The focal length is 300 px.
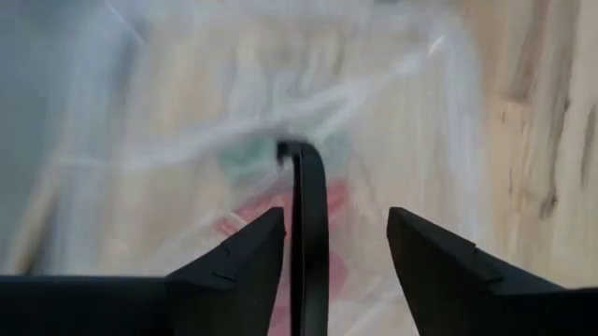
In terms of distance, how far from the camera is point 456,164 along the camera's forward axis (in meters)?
0.301

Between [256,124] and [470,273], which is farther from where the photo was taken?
[256,124]

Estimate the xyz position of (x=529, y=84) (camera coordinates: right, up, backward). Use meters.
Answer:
(0.241, 0.092, -0.316)

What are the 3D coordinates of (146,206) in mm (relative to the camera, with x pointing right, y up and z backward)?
(-141, -32, -273)

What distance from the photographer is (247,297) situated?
0.065m

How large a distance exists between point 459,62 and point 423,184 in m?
0.136

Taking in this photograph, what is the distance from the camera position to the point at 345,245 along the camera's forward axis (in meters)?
0.284

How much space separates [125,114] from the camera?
0.285 metres

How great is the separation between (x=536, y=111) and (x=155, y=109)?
388 mm

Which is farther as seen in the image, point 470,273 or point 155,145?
point 155,145

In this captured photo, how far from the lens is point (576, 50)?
0.325 m

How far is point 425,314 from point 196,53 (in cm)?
30.3

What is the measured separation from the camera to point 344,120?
297 millimetres

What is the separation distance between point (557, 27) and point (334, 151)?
28.5 centimetres

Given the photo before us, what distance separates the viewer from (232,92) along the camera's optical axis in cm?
29.5

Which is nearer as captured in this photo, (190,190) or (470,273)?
(470,273)

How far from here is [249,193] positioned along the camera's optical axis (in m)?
0.281

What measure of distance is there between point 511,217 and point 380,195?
0.136m

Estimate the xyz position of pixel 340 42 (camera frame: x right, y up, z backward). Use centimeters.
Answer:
(3.9, 13.1, -30.5)

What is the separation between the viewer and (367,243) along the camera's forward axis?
0.286 metres

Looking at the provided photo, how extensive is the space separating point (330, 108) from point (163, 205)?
18.2 centimetres
